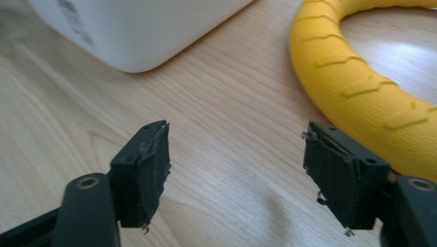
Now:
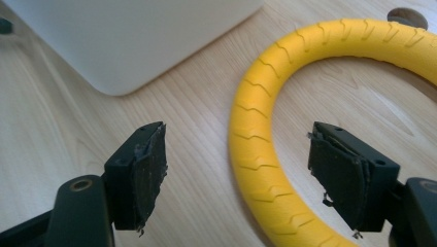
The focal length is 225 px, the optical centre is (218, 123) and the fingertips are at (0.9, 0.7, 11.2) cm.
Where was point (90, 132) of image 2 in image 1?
[107, 120]
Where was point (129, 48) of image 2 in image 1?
out of view
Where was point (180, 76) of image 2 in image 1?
[210, 48]
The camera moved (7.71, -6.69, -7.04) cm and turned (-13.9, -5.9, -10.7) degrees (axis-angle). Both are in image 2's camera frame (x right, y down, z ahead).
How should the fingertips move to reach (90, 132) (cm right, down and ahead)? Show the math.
Match in image 1: (107, 120)
Lens distortion: small
Without the rotation = (107, 120) rotated by (13.9, 5.9, 10.7) degrees = (138, 47)
Parallax in y = 47 - 132 = -85 px
Pixels from centre = 47 - 123 = -76 px
Depth = (focal length * move down - pixels from centre * move ahead) / parallax = (225 * (-6.69) - (-76) * (-7.04)) / (-85) = (-1505.25 - 535.04) / (-85) = -2040.29 / (-85) = 24.0 cm
Right of the camera ~ -13.8 cm
Down from the camera ~ 1.0 cm
Offset = (right, down, depth) - fingertips = (-13.8, 1.0, 24.0) - (0.9, 0.7, 11.2) = (-14.7, 0.3, 12.8) cm
Between the fingers? no
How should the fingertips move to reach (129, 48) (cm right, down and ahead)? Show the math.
Match in image 1: out of view, so can't triangulate
Estimated depth ~ 20.1 cm
Right of the camera = (x - centre x) * depth / focal length = (129 - 218) * 20.1 / 225 = -8.0 cm
Down from the camera = (y - centre y) * depth / focal length = (48 - 123) * 20.1 / 225 = -6.7 cm
Offset = (right, down, depth) - fingertips = (-8.0, -6.7, 20.1) - (0.9, 0.7, 11.2) = (-8.9, -7.4, 8.9) cm
Between the fingers? no
